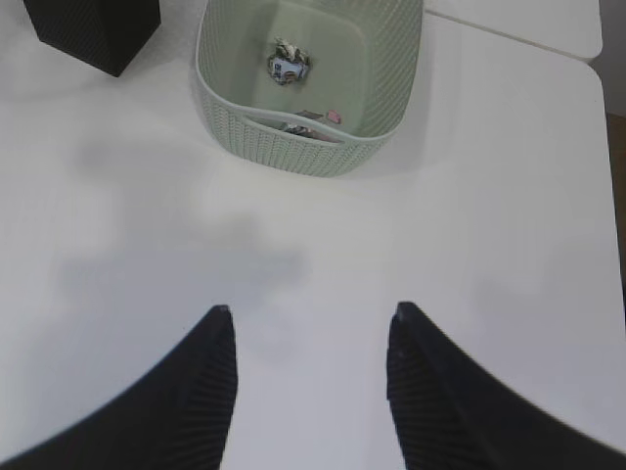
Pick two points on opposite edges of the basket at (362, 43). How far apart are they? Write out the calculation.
Physical size ≈ 14.9 cm
Opposite edges: (201, 88), (411, 88)
Size in the image = 411 - 201 = 210 px
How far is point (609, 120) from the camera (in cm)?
145.9
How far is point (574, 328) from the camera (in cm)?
39.9
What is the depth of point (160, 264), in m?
0.349
